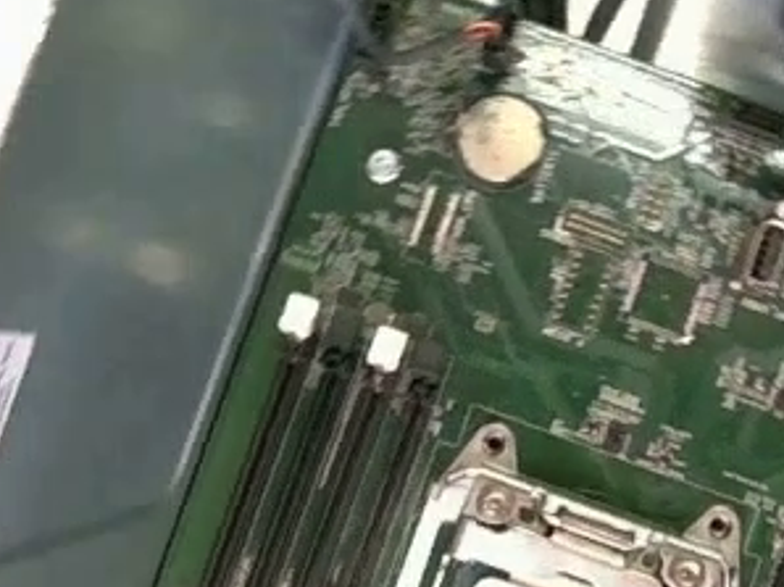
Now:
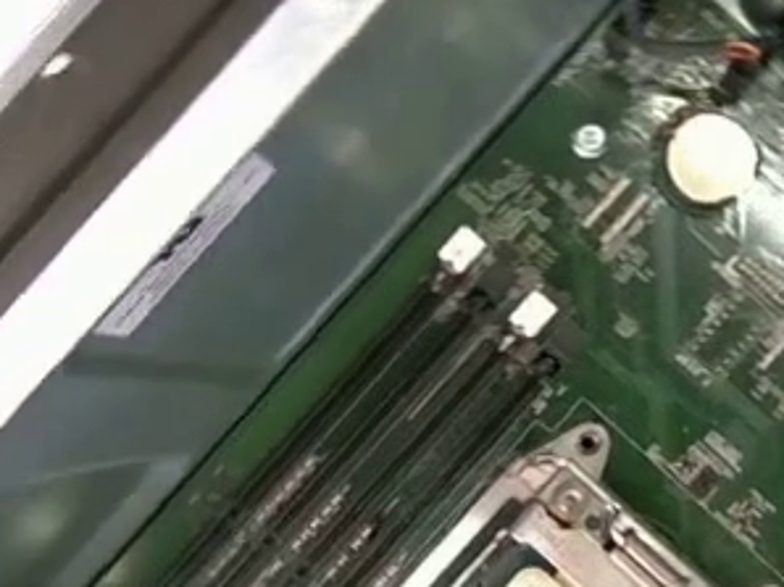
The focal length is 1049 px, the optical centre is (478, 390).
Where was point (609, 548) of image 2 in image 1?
[549, 533]
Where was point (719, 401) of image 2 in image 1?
[599, 356]
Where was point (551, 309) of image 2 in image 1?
[402, 337]
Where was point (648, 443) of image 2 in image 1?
[549, 421]
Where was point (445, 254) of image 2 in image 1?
[285, 325]
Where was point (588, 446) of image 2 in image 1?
[494, 446]
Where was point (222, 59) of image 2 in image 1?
out of view
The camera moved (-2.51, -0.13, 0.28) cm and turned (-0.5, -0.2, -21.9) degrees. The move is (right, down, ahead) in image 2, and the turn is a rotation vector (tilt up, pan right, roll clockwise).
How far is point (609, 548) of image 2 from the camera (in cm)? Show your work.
Match in image 1: (549, 533)
Lens distortion: small
With the camera's turn undone = (549, 533) rotated by (0.5, 0.2, 21.9) degrees = (496, 541)
Disparity in x = 496 − 609 = -113 px
Pixels from centre = 496 − 478 = 18 px
Depth = (focal length × move right − pixels from centre × move ahead) ÷ disparity = (1049 × (-2.51) − 18 × 0.28) ÷ (-113) = (-2632.99 − 5.04) ÷ (-113) = -2638.03 ÷ (-113) = 23.3 cm
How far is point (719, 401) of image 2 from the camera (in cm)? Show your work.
Match in image 1: (599, 356)
Lens distortion: small
With the camera's turn undone = (599, 356) rotated by (0.5, 0.2, 21.9) degrees = (608, 395)
Disparity in x = 608 − 719 = -111 px
Pixels from centre = 608 − 478 = 130 px
Depth = (focal length × move right − pixels from centre × move ahead) ÷ disparity = (1049 × (-2.51) − 130 × 0.28) ÷ (-111) = (-2632.99 − 36.4) ÷ (-111) = -2669.39 ÷ (-111) = 24.0 cm
